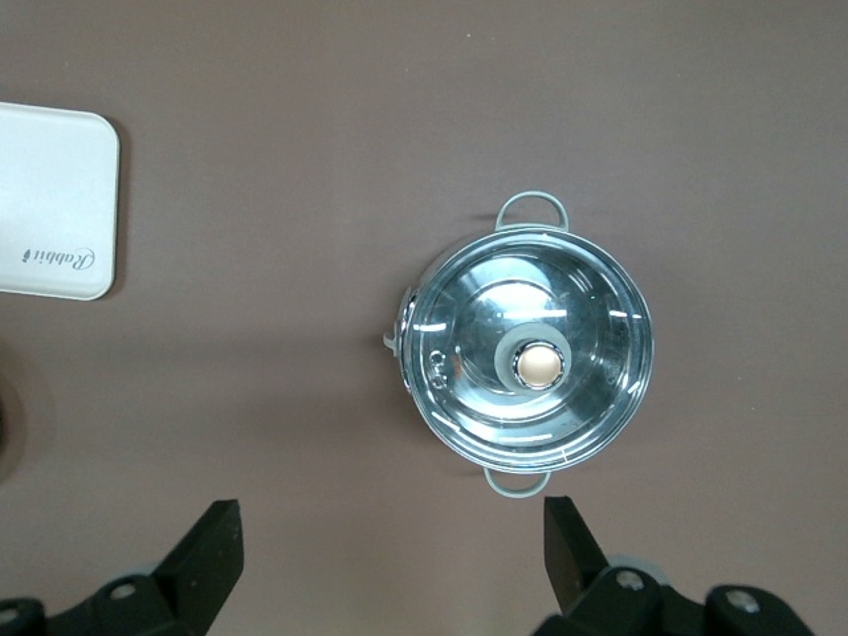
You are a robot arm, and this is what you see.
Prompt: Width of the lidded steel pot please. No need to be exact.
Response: Around 24 cm across.

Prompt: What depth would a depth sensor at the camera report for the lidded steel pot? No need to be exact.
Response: I'd estimate 44 cm.

